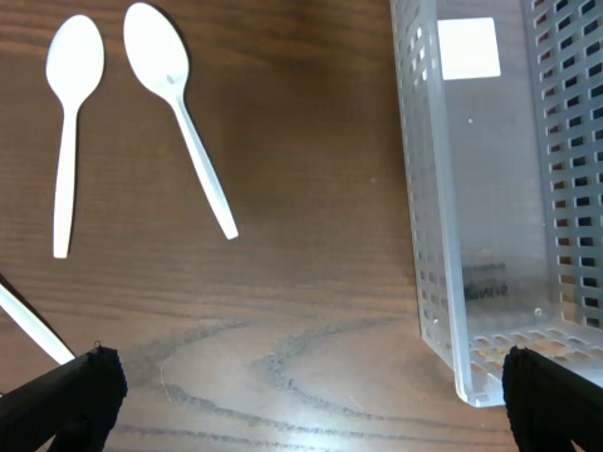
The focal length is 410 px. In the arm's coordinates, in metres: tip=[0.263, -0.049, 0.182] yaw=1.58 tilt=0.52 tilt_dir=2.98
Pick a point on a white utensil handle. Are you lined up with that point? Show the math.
White utensil handle: pixel (24, 318)
Going straight down, the gripper lands at: (280, 289)
Gap right in the image ≈ -0.174 m
Gap up in the image ≈ -0.021 m
Image right, in the arm's axes = (cos(yaw), sin(yaw)) = (cos(1.58), sin(1.58)) = (-0.009, 1.000)
Image up, in the arm's axes = (-sin(yaw), cos(yaw)) = (-1.000, -0.009)
Move = gap right × image right + gap up × image up = -0.174 × (-0.009, 1.000) + (-0.021) × (-1.000, -0.009) = (0.023, -0.174) m
Goal = tip + move = (0.263, -0.049) + (0.023, -0.174) = (0.286, -0.223) m
Length of the move = √(0.023² + (-0.174)²) = 0.176 m
Lined up (within 0.02 m)? 0.176 ≥ 0.02, so no
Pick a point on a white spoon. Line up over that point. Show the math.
White spoon: pixel (152, 43)
Going straight down, the gripper lands at: (280, 289)
Gap right in the image ≈ -0.093 m
Gap up in the image ≈ 0.171 m
Image right, in the arm's axes = (cos(yaw), sin(yaw)) = (cos(1.58), sin(1.58)) = (-0.009, 1.000)
Image up, in the arm's axes = (-sin(yaw), cos(yaw)) = (-1.000, -0.009)
Move = gap right × image right + gap up × image up = -0.093 × (-0.009, 1.000) + 0.171 × (-1.000, -0.009) = (-0.170, -0.095) m
Goal = tip + move = (0.263, -0.049) + (-0.170, -0.095) = (0.093, -0.144) m
Length of the move = √((-0.170)² + (-0.095)²) = 0.195 m
Lined up before the move (within 0.02 m)? 0.195 ≥ 0.02, so no
